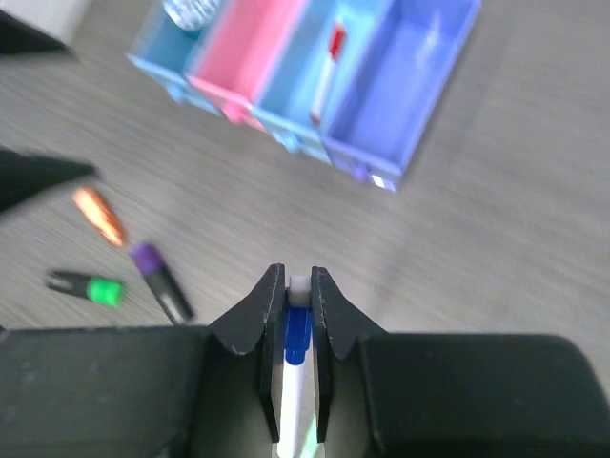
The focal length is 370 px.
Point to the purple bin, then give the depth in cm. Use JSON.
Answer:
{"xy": [410, 67], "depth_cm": 38.6}

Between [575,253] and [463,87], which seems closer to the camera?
[575,253]

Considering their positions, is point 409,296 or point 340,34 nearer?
point 409,296

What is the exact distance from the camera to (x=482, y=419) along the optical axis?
0.030 metres

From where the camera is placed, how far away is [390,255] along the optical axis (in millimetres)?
375

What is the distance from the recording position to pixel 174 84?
1.275ft

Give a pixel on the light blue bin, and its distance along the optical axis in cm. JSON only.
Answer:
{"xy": [319, 80], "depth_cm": 40.4}

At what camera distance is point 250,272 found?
407mm

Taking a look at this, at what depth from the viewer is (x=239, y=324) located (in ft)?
0.277

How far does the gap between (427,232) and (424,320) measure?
0.281 feet

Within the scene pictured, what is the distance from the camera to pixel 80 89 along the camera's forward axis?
489 mm

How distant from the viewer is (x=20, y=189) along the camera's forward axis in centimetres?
21.2

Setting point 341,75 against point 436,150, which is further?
point 341,75

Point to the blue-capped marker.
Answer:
[297, 377]

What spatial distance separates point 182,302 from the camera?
1.356ft

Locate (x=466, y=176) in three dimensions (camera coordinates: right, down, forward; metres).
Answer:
(0.158, -0.052, 0.366)

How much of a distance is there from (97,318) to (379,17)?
448mm

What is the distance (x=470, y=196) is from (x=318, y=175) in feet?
0.505

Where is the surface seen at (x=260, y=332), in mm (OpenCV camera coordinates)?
(-10, 22, 81)

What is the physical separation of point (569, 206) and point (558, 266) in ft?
0.186
